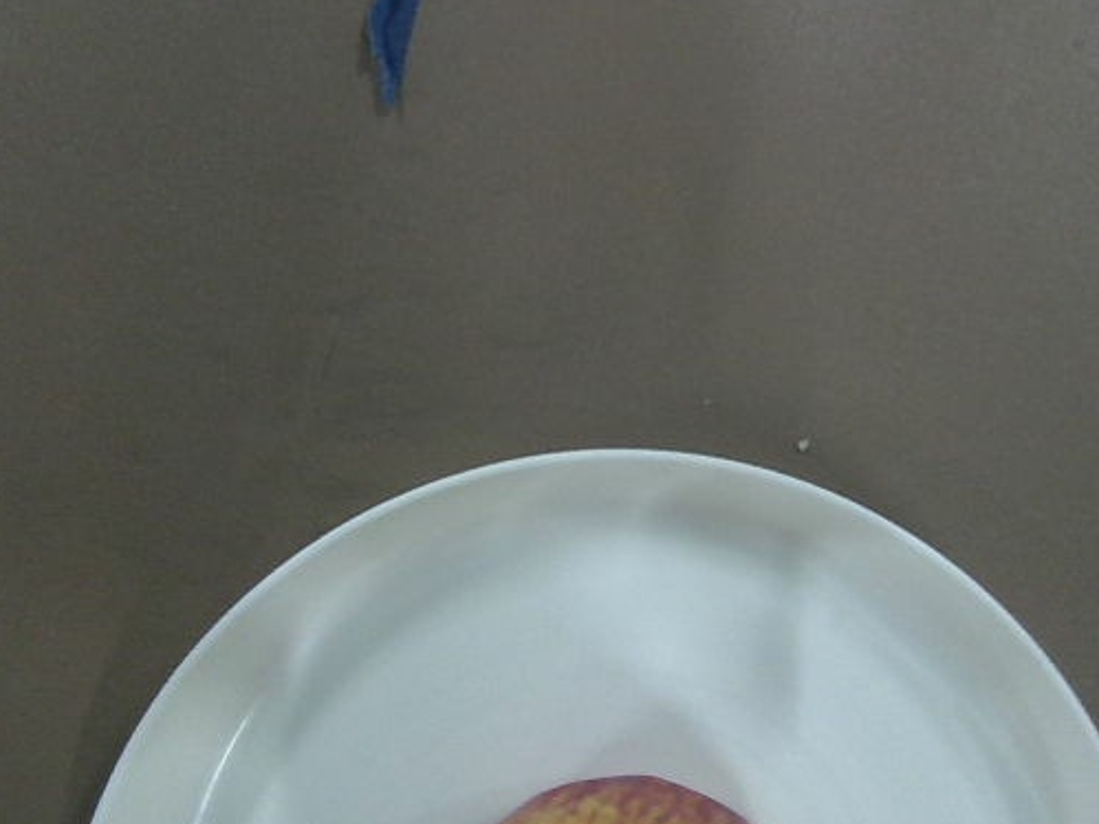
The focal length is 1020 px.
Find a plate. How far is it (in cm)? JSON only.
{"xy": [560, 598], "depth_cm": 18.6}
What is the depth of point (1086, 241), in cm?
20.1
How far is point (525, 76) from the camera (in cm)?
20.0
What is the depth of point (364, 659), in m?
0.18
